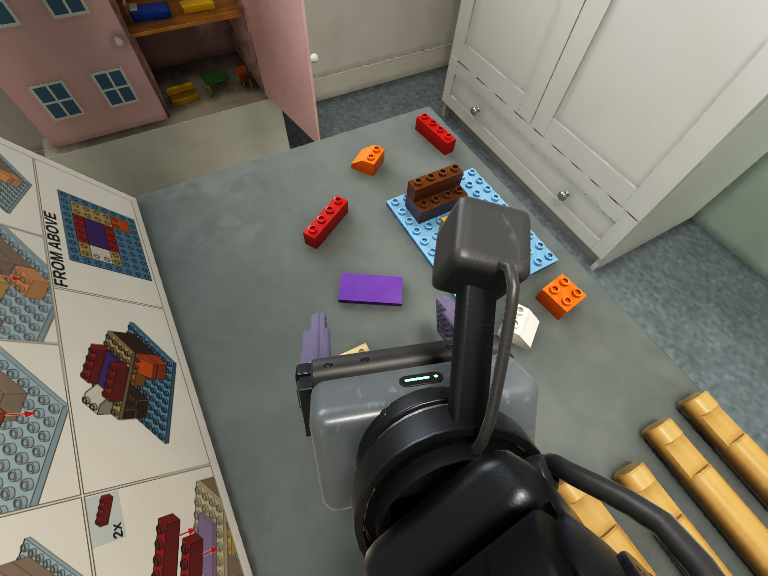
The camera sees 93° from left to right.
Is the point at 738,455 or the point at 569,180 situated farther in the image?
the point at 569,180

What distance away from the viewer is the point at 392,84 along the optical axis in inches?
73.07

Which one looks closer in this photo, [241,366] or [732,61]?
[241,366]

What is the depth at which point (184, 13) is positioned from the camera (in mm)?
1042

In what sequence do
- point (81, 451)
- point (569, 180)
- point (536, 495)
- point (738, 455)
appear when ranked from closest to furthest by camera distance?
1. point (536, 495)
2. point (81, 451)
3. point (738, 455)
4. point (569, 180)

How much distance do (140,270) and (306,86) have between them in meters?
0.851

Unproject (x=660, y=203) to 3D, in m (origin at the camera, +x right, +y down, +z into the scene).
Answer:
(0.781, -0.239, 1.034)

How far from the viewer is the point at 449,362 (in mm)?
168

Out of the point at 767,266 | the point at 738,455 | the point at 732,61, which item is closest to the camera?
the point at 738,455

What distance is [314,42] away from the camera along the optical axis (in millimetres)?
1546

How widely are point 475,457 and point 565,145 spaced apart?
4.390 ft

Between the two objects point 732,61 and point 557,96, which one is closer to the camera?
point 732,61

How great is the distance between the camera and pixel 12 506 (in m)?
0.178

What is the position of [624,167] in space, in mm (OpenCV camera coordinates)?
(703, -352, 1070)

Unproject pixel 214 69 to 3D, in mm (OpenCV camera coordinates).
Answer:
(-618, -797, 1335)

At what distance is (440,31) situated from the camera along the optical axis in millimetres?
1801

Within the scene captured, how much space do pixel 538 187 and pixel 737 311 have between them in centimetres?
80.8

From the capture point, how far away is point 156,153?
1.220m

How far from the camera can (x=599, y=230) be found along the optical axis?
4.038 ft

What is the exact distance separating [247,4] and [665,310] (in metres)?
1.631

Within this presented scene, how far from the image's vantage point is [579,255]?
54.00 inches

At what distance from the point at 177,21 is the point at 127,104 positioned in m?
0.281

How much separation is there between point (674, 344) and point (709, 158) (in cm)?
60.7
